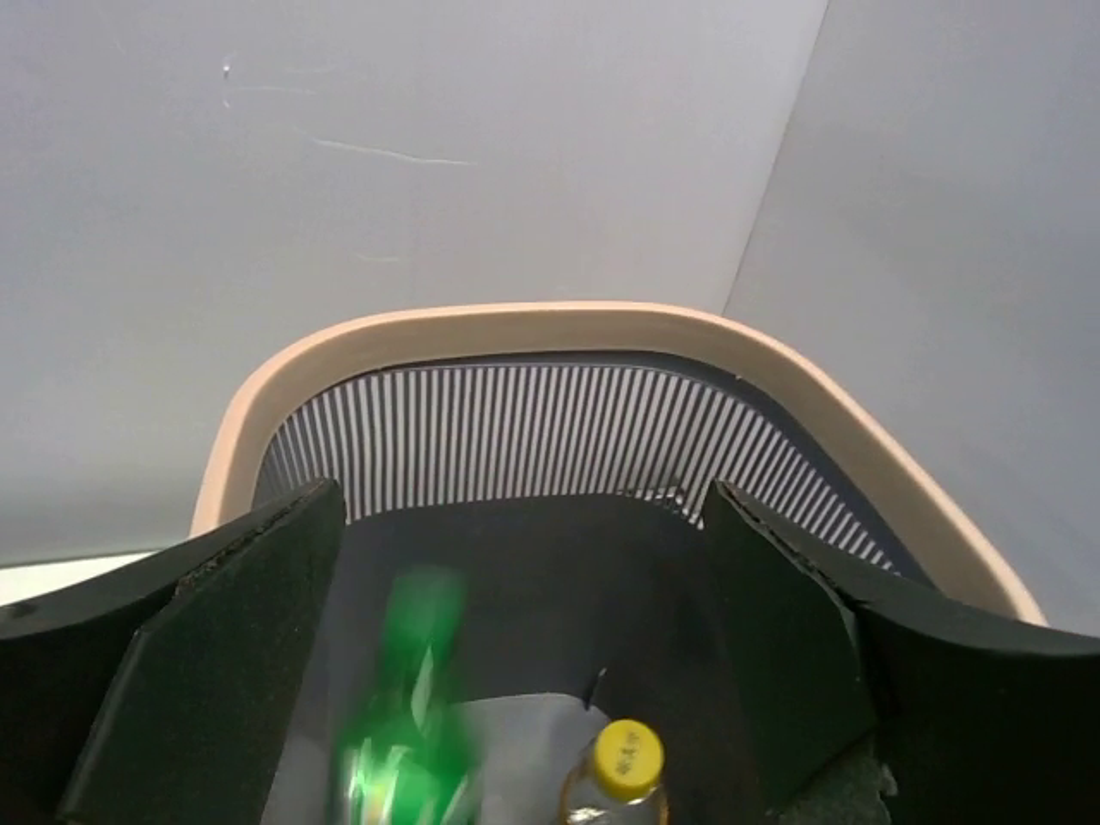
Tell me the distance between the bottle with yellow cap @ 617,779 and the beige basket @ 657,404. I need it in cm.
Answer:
Estimated: 18.6 cm.
